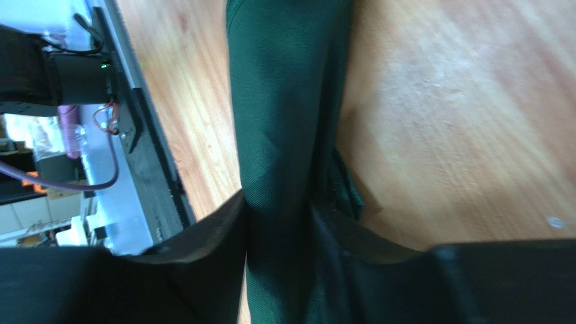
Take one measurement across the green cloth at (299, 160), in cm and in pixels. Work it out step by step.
Actual size ≈ 4.6 cm
Edges: (239, 163), (341, 158)
Size in pixels = √((341 − 239)² + (163 − 158)²) = 102 px
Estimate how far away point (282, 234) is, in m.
0.122
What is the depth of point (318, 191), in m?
0.133
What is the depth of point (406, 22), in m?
0.103
